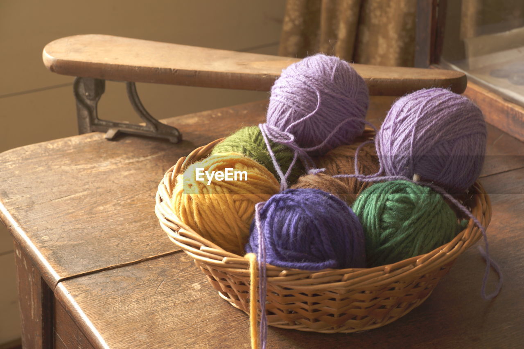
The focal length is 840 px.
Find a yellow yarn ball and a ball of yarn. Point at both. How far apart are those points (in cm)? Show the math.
Yellow yarn ball: pixel (222, 199), depth ≈ 74.8 cm
Ball of yarn: pixel (308, 232), depth ≈ 70.3 cm
Offset in the image plane ≈ 7.8 cm
Depth offset = 74.8 − 70.3 = 4.5 cm
Total distance = √(offset in the image plane² + depth offset²) = √(7.8² + 4.5²) = 9.0 cm
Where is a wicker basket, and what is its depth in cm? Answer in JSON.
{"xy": [323, 286], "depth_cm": 67.7}
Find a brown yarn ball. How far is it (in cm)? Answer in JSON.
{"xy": [347, 166], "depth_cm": 86.7}
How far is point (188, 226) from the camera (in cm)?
74.8
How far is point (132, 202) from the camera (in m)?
0.945
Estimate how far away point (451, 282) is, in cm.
81.0
